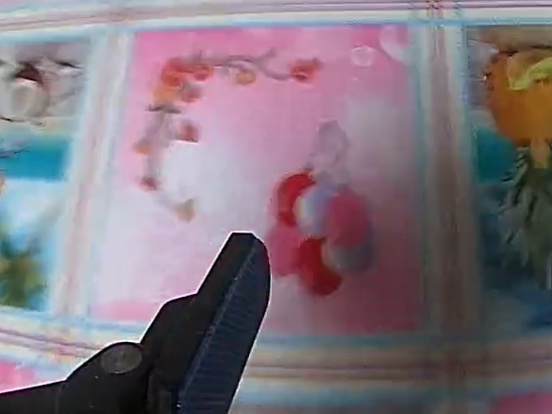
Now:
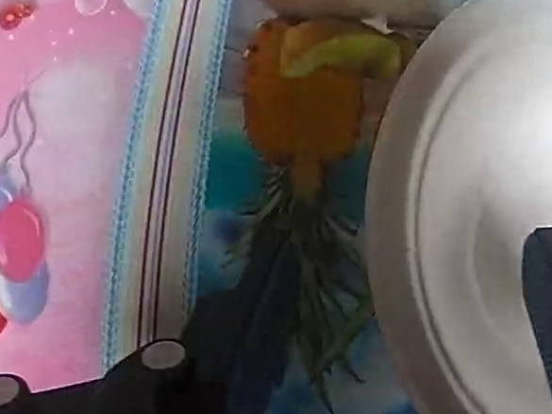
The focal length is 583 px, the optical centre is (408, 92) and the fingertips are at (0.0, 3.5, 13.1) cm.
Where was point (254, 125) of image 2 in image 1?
[500, 123]
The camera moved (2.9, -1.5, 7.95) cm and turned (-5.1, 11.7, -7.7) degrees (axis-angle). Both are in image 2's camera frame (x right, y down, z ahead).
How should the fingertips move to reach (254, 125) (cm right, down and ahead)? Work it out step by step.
Match in image 1: (500, 123)
Lens distortion: small
With the camera's turn undone = (500, 123) rotated by (5.1, -11.7, 7.7) degrees = (379, 75)
Disparity in x = 379 - 254 = 125 px
Pixels from centre = 379 - 408 = -29 px
Depth = (focal length * move right - pixels from centre * move ahead) / disparity = (583 * 2.9 - (-29) * 7.95) / 125 = (1690.7 - (-230.55)) / 125 = 1921.25 / 125 = 15.4 cm
Right of the camera = (x - centre x) * depth / focal length = (254 - 408) * 15.4 / 583 = -4.1 cm
Down from the camera = (y - centre y) * depth / focal length = (125 - 92) * 15.4 / 583 = 0.9 cm
Offset = (right, down, depth) - fingertips = (-4.1, 0.9, 15.4) - (0.0, 3.5, 13.1) = (-4.1, -2.6, 2.3) cm
Between the fingers? no
